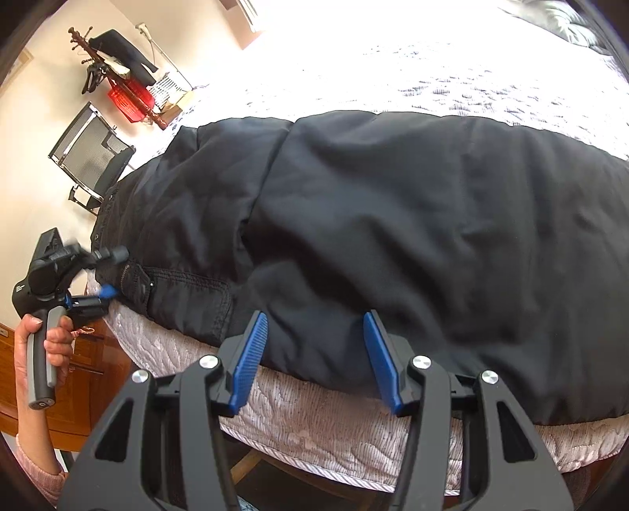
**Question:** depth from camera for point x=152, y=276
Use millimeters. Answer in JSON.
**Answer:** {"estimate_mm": 185}

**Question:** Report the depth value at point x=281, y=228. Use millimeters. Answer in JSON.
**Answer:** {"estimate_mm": 144}

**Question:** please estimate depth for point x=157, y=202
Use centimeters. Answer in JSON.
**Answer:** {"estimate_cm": 20}

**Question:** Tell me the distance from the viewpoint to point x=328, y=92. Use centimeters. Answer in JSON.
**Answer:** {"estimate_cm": 26}

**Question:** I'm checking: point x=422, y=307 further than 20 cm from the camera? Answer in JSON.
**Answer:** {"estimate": false}

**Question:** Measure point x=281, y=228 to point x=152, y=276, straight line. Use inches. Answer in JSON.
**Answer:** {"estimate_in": 6}

